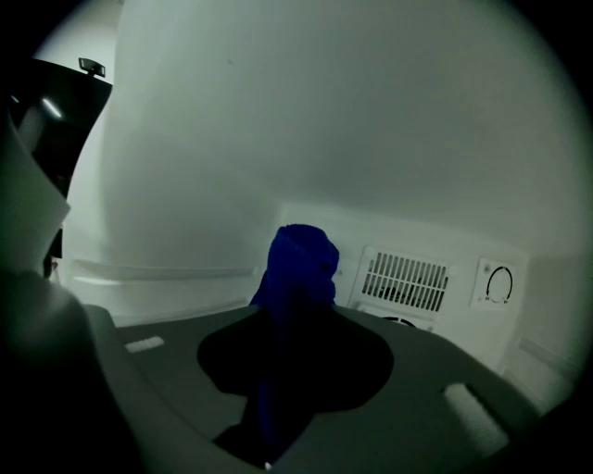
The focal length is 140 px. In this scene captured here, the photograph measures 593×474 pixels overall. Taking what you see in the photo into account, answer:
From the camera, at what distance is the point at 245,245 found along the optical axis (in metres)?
0.15

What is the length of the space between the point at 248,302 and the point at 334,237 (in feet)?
0.46

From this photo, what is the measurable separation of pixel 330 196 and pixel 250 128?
0.09 meters

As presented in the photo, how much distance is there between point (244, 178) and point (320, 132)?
0.09 metres

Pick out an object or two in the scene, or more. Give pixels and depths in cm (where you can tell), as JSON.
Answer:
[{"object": "vent grille", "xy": [408, 278], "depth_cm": 11.6}, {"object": "dark blue cloth", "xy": [298, 265], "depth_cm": 8.2}, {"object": "dial", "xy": [498, 283]}]

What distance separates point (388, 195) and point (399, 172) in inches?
1.24

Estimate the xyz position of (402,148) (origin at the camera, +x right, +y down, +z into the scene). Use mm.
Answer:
(51, -42, 53)

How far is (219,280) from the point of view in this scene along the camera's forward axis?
131mm

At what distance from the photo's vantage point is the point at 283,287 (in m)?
0.07

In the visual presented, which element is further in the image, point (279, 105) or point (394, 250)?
point (394, 250)

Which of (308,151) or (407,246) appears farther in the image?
(407,246)

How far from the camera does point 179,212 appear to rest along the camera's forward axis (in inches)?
3.46

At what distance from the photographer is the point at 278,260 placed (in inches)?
3.25

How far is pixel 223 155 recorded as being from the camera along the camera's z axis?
90 millimetres

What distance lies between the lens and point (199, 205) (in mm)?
101

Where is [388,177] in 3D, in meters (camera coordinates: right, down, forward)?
(0.058, -0.037, 0.077)

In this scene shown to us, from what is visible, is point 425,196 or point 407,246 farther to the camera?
point 407,246

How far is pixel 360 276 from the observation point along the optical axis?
0.14m
